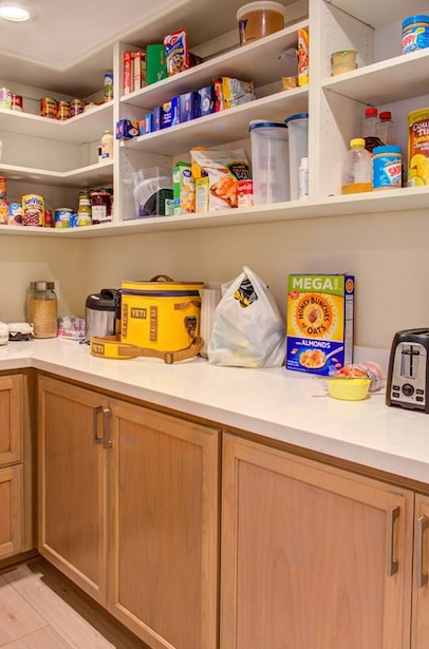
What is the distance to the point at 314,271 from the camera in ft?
6.30

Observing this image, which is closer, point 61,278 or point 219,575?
point 219,575

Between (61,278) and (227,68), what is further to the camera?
(61,278)

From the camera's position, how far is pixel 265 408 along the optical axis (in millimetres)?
1357

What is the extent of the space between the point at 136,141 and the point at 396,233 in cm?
114

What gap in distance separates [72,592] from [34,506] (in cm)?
37

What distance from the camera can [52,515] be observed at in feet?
6.91

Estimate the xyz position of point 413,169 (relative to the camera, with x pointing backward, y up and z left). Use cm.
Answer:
(-145, 43, -54)

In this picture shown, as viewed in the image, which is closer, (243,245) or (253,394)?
(253,394)

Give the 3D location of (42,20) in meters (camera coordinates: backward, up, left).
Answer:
(-2.00, 1.23, 0.69)

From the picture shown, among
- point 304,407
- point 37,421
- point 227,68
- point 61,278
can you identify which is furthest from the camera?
point 61,278

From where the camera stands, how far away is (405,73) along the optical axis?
1.43 meters

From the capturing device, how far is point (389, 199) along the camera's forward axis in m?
1.48

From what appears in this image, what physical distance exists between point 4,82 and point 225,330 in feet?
6.12

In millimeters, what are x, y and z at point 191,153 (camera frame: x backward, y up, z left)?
(-1971, 658, 89)

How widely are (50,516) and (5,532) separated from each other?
0.21 m

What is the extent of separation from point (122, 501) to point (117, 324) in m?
0.89

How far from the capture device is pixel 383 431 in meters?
1.20

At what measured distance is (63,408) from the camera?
6.54ft

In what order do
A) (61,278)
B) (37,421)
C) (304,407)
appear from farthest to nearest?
1. (61,278)
2. (37,421)
3. (304,407)

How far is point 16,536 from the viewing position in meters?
2.18

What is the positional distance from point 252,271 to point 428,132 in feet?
2.54

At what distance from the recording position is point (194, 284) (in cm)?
216
